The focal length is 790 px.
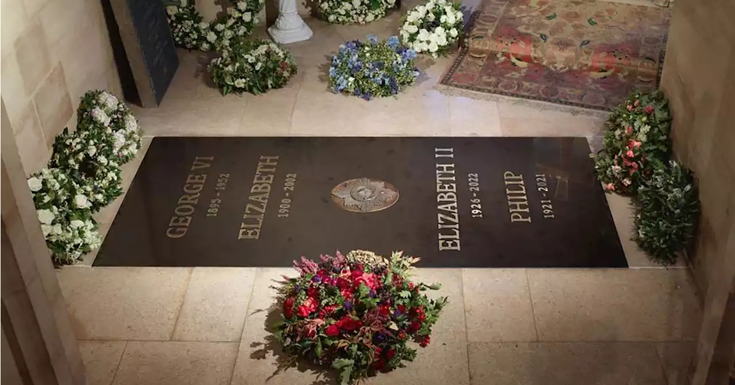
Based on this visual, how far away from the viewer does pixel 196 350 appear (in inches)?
141

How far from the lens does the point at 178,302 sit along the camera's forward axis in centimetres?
386

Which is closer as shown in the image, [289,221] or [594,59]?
[289,221]

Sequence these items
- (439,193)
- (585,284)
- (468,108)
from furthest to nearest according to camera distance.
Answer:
(468,108), (439,193), (585,284)

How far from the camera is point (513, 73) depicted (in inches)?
231

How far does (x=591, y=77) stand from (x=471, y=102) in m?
0.97

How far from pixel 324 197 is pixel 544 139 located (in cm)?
152

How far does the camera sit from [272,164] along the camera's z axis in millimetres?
4879

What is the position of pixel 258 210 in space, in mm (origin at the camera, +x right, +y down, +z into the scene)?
(-622, 104, 4469)

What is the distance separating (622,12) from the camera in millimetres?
6418

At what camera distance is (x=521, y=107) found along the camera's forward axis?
545 centimetres

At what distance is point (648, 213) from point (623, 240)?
20 centimetres

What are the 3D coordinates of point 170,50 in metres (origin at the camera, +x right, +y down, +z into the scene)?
(-1.50, -1.08, 5.98)

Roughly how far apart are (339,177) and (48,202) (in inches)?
64.5

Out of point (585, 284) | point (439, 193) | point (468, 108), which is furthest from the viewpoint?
point (468, 108)

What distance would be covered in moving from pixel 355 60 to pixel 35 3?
2.20m

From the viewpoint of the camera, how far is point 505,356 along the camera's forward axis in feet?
11.5

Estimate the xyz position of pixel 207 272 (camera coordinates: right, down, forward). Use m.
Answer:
(-0.83, 0.41, 4.05)

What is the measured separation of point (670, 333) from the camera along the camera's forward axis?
11.8ft

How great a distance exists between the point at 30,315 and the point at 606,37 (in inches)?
190

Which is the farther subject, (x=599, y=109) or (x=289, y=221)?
(x=599, y=109)

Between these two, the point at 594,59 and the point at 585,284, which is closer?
the point at 585,284

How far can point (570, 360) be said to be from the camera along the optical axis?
3465 millimetres
